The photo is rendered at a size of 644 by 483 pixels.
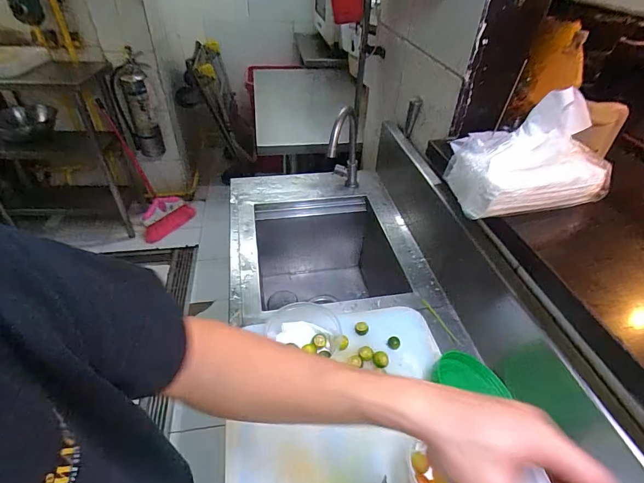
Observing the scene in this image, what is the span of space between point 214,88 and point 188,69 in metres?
0.186

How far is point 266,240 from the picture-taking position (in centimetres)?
100.8

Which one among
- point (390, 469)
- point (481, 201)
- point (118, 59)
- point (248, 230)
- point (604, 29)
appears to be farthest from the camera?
point (118, 59)

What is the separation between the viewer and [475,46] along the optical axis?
624 mm

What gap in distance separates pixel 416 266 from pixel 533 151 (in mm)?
322

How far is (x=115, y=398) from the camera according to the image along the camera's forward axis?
233 mm

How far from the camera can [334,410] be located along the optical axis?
0.284 m

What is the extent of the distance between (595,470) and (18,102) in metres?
2.518

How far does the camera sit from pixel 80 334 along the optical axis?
20.1 cm

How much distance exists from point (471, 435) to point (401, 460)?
268mm

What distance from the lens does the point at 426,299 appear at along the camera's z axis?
698 millimetres

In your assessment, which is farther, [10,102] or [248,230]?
[10,102]

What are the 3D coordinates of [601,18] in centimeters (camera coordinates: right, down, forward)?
(79.7, -63.6, 103.5)

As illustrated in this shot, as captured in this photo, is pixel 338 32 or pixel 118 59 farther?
pixel 338 32

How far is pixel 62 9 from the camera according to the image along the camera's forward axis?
170.3 centimetres

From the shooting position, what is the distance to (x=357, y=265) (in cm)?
109.1

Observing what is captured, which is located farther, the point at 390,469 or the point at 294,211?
the point at 294,211

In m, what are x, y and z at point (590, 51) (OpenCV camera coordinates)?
(0.831, -0.589, 1.122)

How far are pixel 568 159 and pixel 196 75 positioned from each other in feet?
7.378

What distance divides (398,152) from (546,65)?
0.458 meters

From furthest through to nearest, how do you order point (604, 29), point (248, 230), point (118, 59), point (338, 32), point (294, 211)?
point (338, 32), point (118, 59), point (604, 29), point (294, 211), point (248, 230)

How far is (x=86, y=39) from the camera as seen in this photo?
5.852 ft

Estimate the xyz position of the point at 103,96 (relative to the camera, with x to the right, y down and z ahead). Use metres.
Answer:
(-1.139, -0.759, 1.892)
